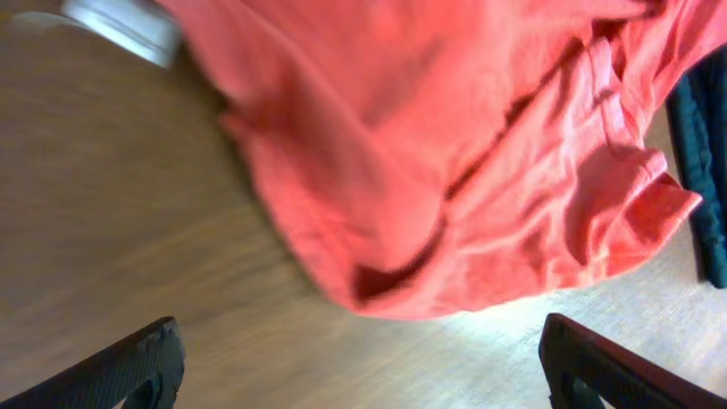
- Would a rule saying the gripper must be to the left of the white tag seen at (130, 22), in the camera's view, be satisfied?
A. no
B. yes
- A. no
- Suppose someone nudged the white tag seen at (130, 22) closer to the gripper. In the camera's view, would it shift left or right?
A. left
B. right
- B. right
